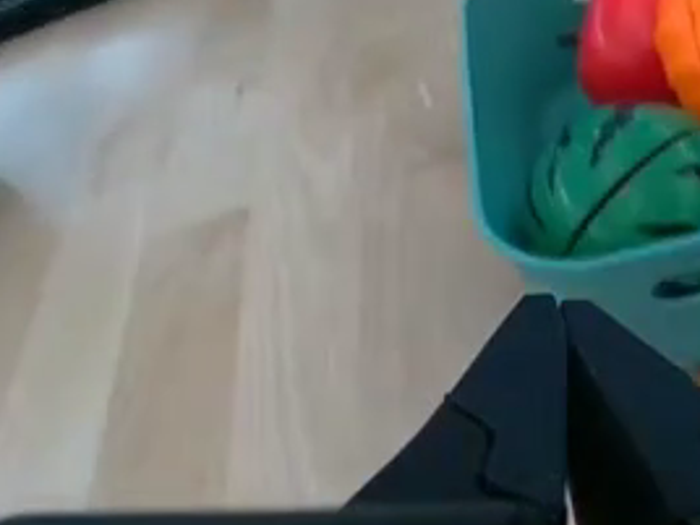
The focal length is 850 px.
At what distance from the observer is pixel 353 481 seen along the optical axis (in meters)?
0.243

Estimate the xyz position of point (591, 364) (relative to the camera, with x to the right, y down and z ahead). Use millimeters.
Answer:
(24, 10, 83)

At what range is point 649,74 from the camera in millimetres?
234

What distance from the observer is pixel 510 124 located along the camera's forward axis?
273mm

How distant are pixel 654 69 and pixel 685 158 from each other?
55mm

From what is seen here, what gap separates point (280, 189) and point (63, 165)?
0.149m

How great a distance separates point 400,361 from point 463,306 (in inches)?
1.02

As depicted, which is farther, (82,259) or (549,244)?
(82,259)

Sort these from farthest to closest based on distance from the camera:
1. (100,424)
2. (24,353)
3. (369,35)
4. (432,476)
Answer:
(369,35), (24,353), (100,424), (432,476)

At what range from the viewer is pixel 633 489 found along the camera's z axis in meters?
0.070

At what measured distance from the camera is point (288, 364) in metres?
0.285

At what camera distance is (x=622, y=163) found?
19.6 centimetres

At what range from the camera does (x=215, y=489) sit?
26.3 centimetres

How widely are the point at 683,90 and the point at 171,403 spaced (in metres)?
0.192

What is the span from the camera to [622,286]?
0.182 meters

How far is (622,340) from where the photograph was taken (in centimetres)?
8.9

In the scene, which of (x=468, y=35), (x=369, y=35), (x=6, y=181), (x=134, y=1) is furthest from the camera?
(x=134, y=1)

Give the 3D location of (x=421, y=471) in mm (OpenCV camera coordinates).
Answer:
(6, 16, 65)

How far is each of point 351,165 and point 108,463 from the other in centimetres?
14.0

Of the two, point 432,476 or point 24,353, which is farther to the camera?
point 24,353

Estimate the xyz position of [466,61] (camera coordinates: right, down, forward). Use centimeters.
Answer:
(3.6, -6.2, 25.7)

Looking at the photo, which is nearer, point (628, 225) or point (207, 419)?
point (628, 225)
